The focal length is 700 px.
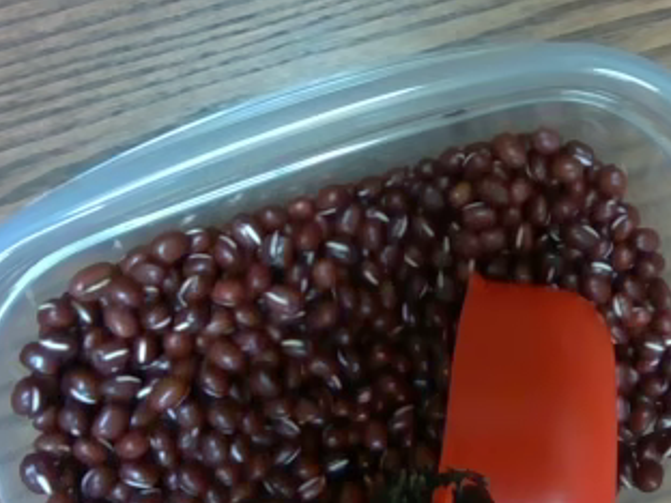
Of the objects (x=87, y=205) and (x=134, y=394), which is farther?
(x=134, y=394)

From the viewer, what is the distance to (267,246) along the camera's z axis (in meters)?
0.154

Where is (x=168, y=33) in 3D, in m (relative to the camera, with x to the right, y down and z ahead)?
(-0.043, -0.058, 0.196)

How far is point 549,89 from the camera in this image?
0.406 feet

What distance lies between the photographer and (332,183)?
158 millimetres

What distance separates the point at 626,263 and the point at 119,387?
4.37 inches

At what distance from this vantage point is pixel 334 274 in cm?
15.5

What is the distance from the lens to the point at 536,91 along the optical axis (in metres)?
0.124

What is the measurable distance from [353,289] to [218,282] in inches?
1.13

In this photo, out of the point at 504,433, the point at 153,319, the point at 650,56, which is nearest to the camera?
the point at 504,433

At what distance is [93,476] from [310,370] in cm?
4.7

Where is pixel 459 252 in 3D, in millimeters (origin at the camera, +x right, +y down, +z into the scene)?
(28, 0, 155)

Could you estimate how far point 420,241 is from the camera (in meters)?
0.157

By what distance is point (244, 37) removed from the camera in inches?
7.68

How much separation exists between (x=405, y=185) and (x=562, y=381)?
0.060 m

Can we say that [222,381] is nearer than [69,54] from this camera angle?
Yes

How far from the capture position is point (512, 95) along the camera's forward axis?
12.4cm

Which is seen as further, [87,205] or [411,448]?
[411,448]

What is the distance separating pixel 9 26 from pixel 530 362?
162 mm

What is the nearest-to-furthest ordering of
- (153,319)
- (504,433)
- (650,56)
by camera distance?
(504,433) → (153,319) → (650,56)

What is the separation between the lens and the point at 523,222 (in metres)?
0.154

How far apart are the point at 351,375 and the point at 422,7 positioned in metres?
0.103

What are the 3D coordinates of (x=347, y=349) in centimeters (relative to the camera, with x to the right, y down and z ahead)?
(0.3, 2.2, 15.7)
